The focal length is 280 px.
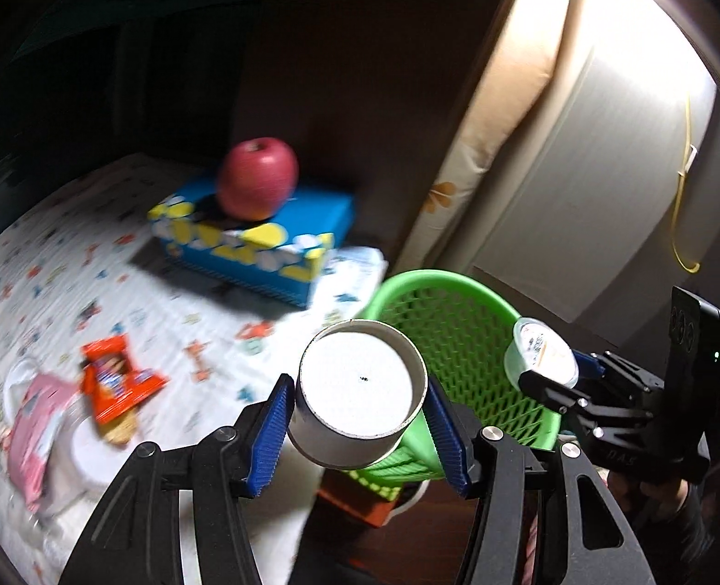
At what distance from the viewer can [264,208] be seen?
0.264 meters

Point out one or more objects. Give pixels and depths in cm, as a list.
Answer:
- cup (357, 400): 10.2 cm

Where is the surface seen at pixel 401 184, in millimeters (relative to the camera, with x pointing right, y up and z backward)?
(55, 144, -356)

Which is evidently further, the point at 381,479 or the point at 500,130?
the point at 500,130

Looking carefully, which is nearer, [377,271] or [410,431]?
[410,431]

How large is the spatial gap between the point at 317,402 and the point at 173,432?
0.202 metres

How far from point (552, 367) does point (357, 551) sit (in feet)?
2.492

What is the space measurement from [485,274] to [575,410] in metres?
0.581

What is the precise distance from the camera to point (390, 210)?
1.268 feet

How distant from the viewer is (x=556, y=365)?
0.583 ft

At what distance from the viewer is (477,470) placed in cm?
6.2

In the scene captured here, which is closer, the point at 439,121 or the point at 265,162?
the point at 265,162

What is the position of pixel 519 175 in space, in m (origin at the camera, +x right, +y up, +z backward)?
(0.352, 0.265, -0.520)

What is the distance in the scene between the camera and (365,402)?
0.334ft

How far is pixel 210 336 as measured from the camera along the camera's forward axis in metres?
0.273

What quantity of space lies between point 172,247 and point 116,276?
10.0 centimetres

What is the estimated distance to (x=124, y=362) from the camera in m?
0.206

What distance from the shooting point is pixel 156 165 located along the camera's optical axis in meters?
0.494
